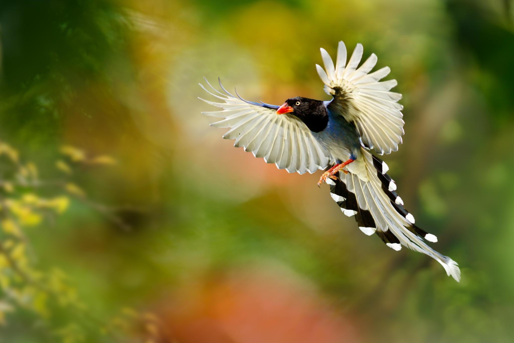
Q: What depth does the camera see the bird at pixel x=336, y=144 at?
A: It's roughly 117.9 cm from the lens.
